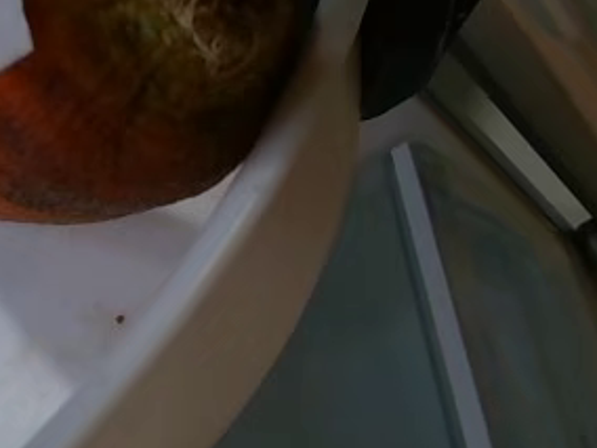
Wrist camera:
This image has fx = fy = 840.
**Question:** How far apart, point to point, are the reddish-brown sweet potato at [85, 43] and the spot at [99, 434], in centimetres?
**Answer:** 3.0 cm.

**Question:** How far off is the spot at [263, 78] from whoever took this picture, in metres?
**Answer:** 0.068 m.

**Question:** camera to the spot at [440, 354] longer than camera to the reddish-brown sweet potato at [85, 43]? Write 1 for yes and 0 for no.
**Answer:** 1

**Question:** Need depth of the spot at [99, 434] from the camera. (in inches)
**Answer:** 2.5 in.

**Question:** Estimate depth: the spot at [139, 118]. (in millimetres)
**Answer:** 66 mm.

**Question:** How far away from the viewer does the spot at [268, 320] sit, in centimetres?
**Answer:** 7.8 cm.

